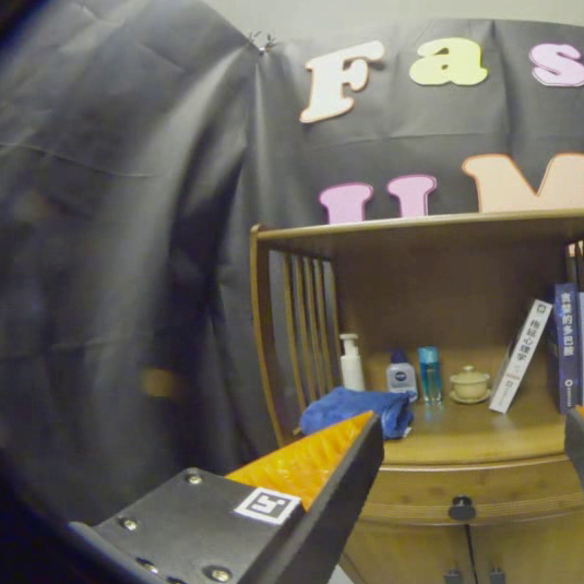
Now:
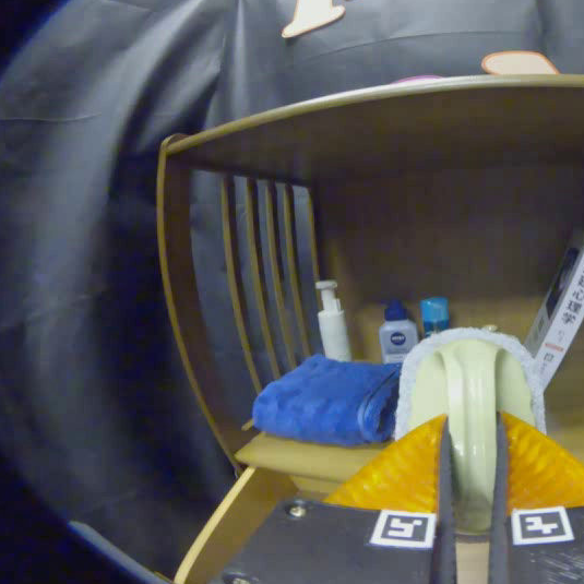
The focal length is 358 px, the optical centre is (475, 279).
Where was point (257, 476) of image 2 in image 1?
hidden
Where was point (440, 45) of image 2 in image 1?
[429, 145]
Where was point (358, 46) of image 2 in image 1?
[365, 141]
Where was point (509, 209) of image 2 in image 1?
[480, 281]
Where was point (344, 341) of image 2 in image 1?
[360, 377]
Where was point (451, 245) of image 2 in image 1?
[438, 307]
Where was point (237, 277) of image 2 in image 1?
[294, 326]
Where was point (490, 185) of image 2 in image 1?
[467, 263]
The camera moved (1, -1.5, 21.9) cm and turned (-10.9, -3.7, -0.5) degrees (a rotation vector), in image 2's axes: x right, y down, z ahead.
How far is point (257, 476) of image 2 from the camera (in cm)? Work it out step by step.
In image 1: hidden, so can't triangulate
Depth: about 28.7 cm
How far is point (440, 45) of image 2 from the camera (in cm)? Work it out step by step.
In image 1: (429, 145)
Lens distortion: too large to triangulate
Depth: about 60.3 cm
